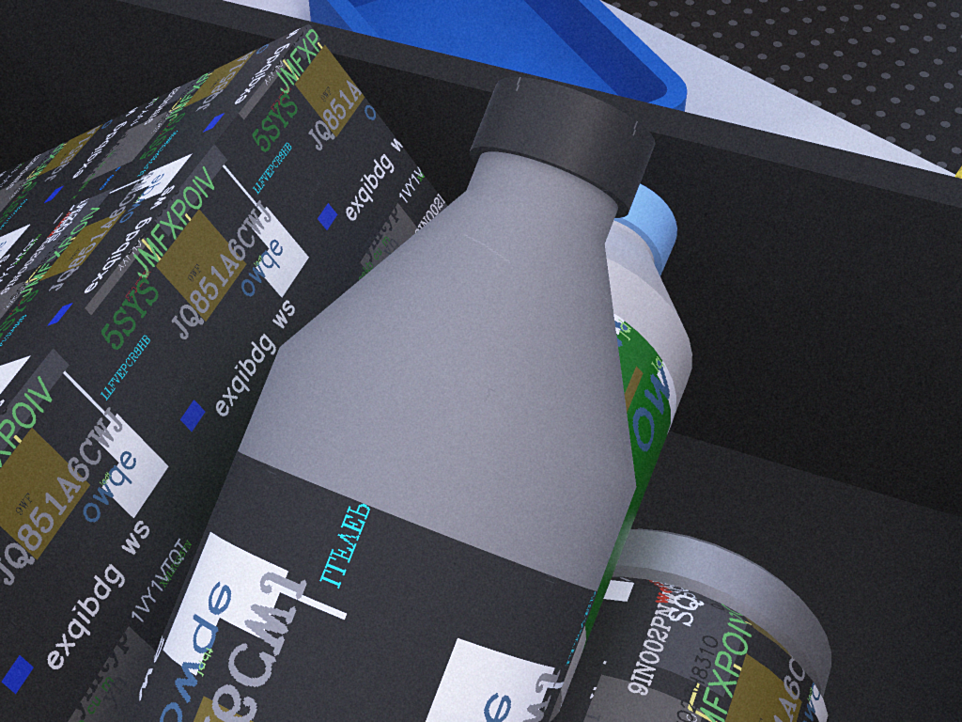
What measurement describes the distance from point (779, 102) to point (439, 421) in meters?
0.403

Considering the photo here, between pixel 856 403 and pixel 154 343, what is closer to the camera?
pixel 154 343

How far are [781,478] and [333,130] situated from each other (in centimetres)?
18.4

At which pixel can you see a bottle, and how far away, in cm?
(430,459), 22.5 cm

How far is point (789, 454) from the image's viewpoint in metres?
0.462

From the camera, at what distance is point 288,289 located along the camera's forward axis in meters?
0.352

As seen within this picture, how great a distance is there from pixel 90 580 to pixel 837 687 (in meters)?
0.217

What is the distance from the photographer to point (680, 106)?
54.8 centimetres

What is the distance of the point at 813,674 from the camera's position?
35.4 centimetres

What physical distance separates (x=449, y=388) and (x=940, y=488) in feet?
0.869

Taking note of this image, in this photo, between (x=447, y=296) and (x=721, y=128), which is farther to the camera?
(x=721, y=128)

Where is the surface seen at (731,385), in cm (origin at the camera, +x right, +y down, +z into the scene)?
(7.5, 0.7, 45.0)

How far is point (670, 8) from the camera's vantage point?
1923 millimetres

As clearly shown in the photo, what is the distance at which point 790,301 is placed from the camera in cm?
41.7

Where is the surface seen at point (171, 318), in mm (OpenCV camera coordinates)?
(-67, -9, 324)

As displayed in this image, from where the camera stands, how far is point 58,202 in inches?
15.37

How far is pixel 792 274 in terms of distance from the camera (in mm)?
409
